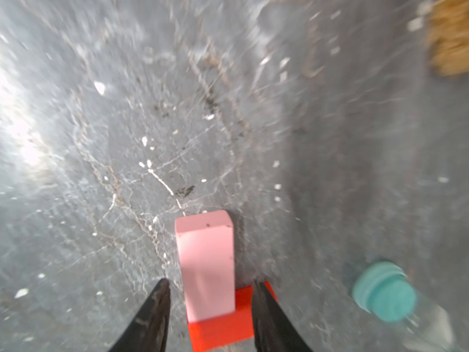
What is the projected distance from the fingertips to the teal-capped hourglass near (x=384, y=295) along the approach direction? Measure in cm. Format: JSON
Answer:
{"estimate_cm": 3.3}
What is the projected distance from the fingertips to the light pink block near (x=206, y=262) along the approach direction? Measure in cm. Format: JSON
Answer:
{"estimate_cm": 1.4}
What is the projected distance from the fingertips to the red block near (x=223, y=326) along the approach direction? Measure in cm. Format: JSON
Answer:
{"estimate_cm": 1.0}
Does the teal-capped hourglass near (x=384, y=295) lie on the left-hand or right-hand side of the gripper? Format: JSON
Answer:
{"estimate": "right"}
